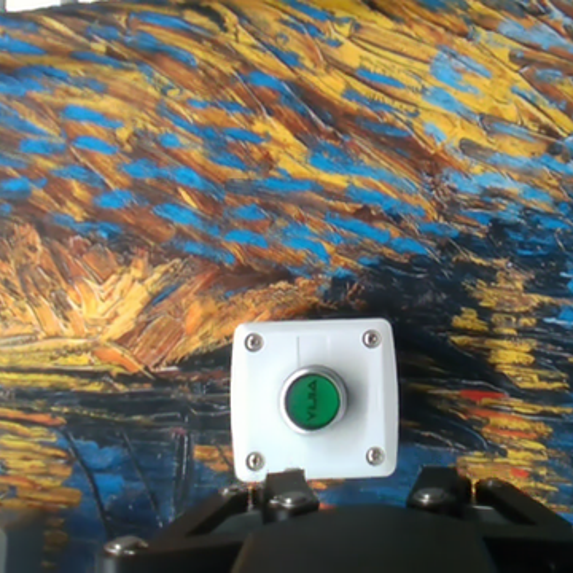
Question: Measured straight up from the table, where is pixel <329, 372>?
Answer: 81 millimeters.

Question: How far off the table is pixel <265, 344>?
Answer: 72 millimeters.

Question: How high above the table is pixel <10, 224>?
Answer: 0 millimeters.

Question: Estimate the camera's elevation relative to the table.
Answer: 393 millimeters.

